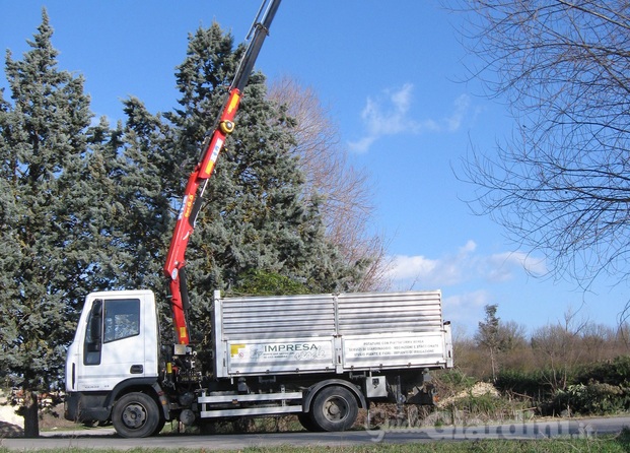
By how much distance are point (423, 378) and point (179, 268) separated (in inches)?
233

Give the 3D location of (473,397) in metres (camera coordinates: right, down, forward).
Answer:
(3.83, 4.14, 16.89)

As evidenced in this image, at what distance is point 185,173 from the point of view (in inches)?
842

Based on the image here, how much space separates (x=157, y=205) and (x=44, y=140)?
440 cm

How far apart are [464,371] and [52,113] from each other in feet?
48.8

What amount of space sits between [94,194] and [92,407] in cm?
865

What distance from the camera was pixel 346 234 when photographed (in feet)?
105

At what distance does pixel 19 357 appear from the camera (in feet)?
64.6

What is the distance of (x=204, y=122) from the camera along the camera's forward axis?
21.6 metres

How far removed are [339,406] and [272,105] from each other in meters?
11.2

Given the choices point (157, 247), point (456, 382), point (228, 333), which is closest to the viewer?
point (228, 333)

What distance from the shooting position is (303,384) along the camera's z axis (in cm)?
1434

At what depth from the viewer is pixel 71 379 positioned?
1384 centimetres

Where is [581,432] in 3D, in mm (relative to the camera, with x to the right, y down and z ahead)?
(3843, 2959, 10055)

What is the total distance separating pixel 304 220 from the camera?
71.4 ft

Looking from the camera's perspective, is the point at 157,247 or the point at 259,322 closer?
the point at 259,322

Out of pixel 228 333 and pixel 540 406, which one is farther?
pixel 540 406

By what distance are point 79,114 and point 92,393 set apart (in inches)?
446

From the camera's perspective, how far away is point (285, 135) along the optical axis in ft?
72.6

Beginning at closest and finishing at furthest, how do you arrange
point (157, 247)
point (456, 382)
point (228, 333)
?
point (228, 333) < point (456, 382) < point (157, 247)

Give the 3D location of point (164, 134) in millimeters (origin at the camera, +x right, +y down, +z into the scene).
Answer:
(-4772, -2918, 22188)

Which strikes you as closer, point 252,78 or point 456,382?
point 456,382

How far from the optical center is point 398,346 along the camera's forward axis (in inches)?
554
